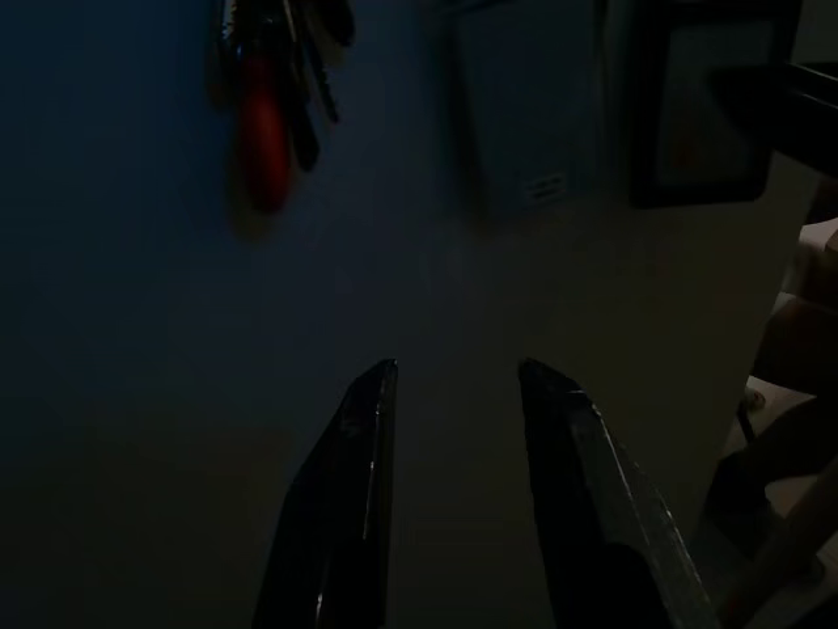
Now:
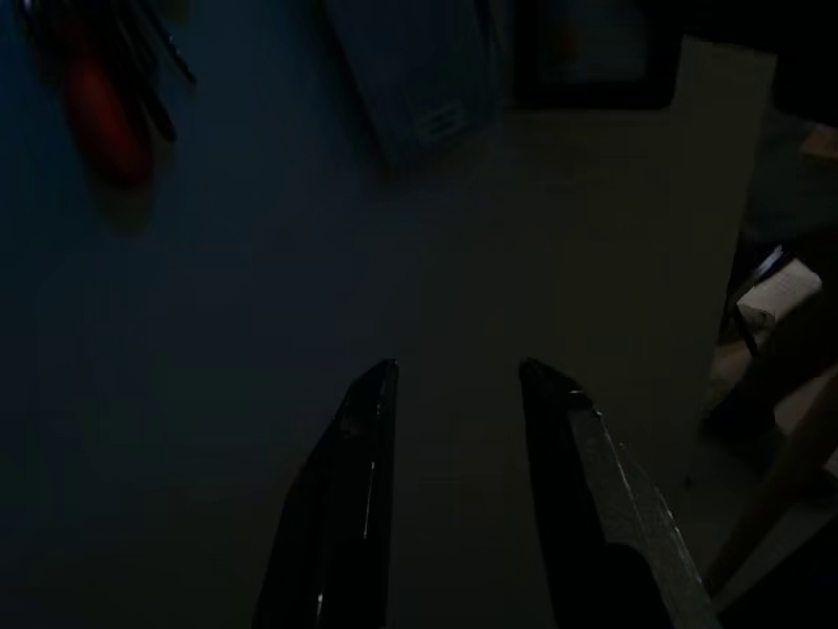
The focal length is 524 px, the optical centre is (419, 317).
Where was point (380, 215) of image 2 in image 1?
[467, 263]
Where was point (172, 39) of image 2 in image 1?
[327, 81]
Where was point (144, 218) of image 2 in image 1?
[263, 238]
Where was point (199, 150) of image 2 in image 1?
[326, 182]
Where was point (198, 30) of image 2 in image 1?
[351, 76]
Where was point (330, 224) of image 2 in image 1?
[423, 266]
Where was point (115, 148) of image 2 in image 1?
[269, 173]
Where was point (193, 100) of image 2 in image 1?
[331, 136]
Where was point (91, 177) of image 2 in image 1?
[226, 194]
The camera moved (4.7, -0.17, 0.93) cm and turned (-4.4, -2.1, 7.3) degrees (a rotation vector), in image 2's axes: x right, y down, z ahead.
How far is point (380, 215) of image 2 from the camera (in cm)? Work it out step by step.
Same point in image 1: (467, 263)
Lens distortion: small
With the camera's turn undone = (467, 263) rotated by (4.4, 2.1, -7.3) degrees = (477, 215)
Shift in x = 477 - 380 = 97 px
Pixels from centre = 477 - 419 = 58 px
Depth = (focal length × move right - pixels from centre × move ahead) / shift = (524 × 4.7 - 58 × 0.93) / 97 = (2462.8 - 53.94) / 97 = 2408.86 / 97 = 24.8 cm
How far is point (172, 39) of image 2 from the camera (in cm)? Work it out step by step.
Same point in image 1: (327, 81)
Lens distortion: small
With the camera's turn undone = (327, 81) rotated by (4.4, 2.1, -7.3) degrees = (311, 46)
Shift in x = 311 - 172 = 139 px
Pixels from centre = 311 - 419 = -108 px
Depth = (focal length × move right - pixels from centre × move ahead) / shift = (524 × 4.7 - (-108) × 0.93) / 139 = (2462.8 - (-100.44)) / 139 = 2563.24 / 139 = 18.4 cm
